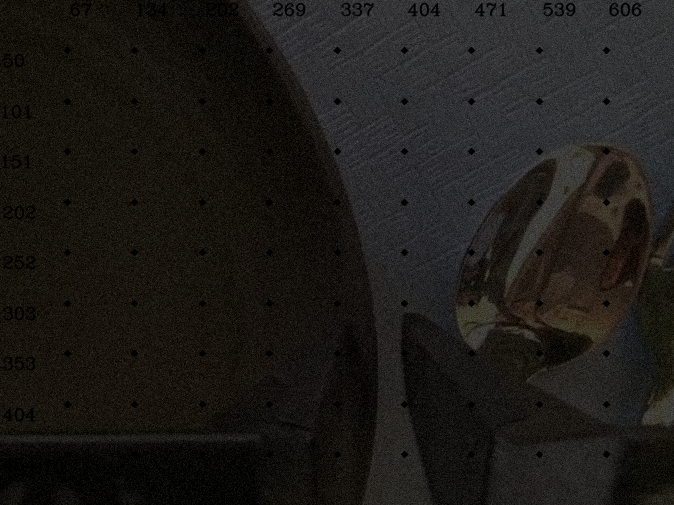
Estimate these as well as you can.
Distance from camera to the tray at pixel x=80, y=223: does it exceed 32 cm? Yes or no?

no

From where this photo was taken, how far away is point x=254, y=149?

roughly 11.9 cm

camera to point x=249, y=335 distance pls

roughly 12.9 cm

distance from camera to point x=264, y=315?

roughly 12.7 cm

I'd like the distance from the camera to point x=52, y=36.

roughly 11.9 cm

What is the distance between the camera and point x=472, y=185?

roughly 12.4 cm

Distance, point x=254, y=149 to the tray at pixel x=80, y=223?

roughly 5.4 cm

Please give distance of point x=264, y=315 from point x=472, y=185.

roughly 6.6 cm

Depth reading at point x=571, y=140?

roughly 11.9 cm

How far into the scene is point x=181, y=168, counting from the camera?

roughly 12.2 cm

